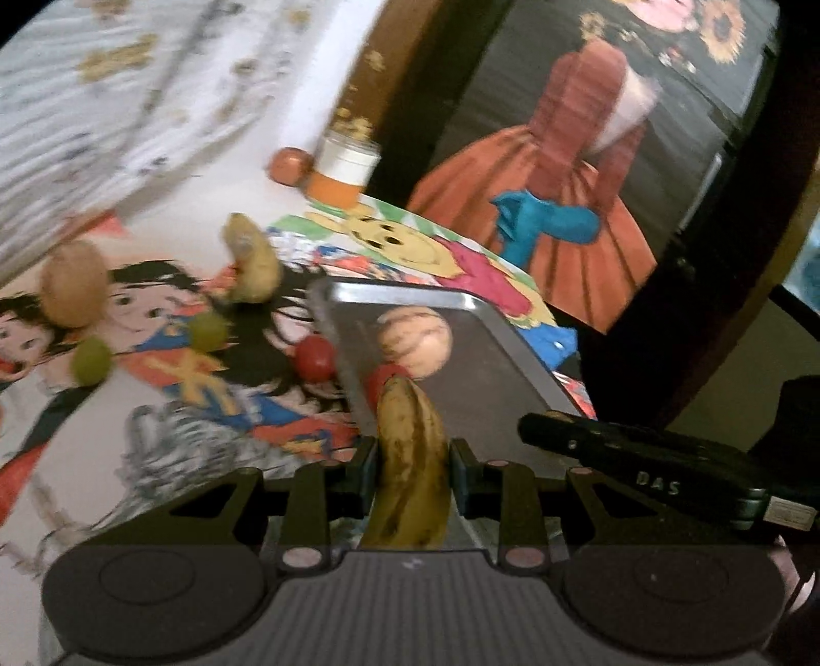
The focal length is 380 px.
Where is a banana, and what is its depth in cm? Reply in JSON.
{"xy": [411, 505], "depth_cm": 12.0}
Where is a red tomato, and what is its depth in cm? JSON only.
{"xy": [314, 354], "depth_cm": 22.2}
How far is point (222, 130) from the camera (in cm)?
31.6
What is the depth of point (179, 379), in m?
0.182
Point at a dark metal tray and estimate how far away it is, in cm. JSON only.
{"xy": [493, 380], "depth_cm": 31.7}
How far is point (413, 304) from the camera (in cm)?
36.3
